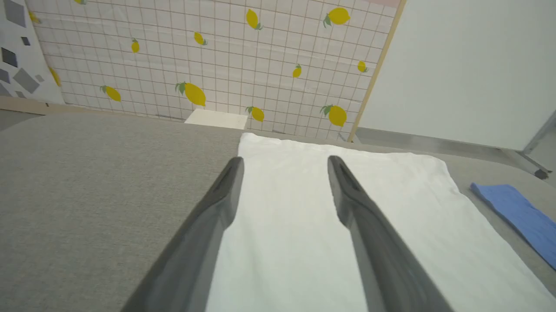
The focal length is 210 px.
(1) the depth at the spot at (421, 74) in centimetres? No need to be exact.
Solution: 98
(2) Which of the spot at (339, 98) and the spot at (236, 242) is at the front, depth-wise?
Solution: spot at (236, 242)
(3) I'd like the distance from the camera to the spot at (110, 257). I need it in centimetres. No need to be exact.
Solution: 19
